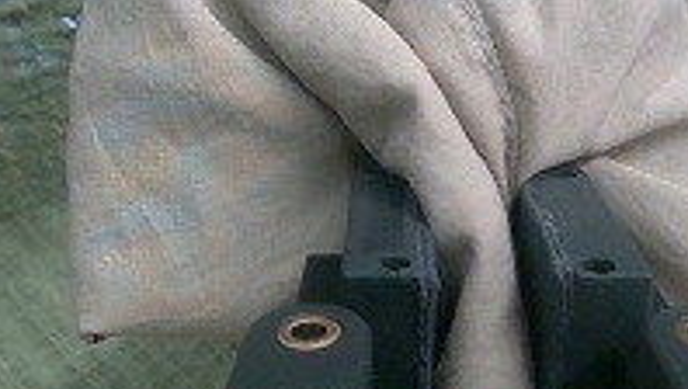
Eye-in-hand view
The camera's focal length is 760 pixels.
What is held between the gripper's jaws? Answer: a beige piece of fabric
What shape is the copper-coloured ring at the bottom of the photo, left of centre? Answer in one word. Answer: oval
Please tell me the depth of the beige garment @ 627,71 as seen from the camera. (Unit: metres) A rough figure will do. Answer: 0.10 m.
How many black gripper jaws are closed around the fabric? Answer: two
